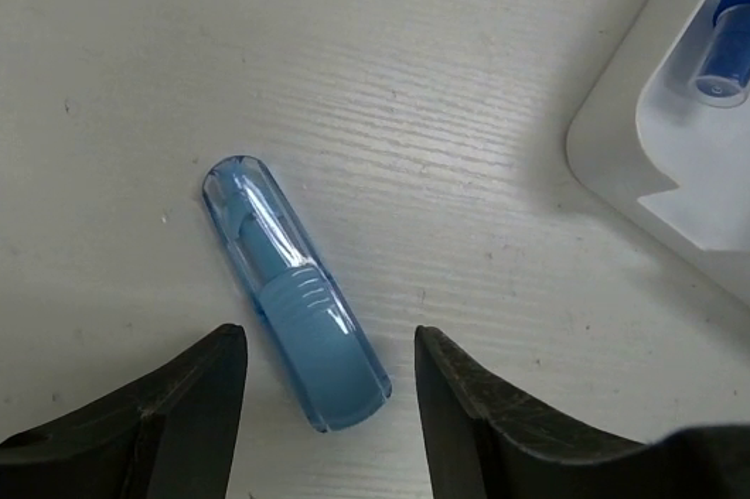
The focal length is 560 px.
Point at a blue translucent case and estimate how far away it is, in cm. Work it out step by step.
Location: (338, 378)
Endpoints: (227, 158), (359, 421)
Apparent span = √((359 − 227)² + (421 − 158)²) = 294 px
True span ≈ 8.4 cm
Distance = focal length × true span ÷ apparent span = 560 × 8.4 ÷ 294 = 16.0 cm
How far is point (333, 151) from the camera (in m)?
0.169
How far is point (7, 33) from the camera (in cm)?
15.5
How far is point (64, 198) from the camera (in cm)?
15.8
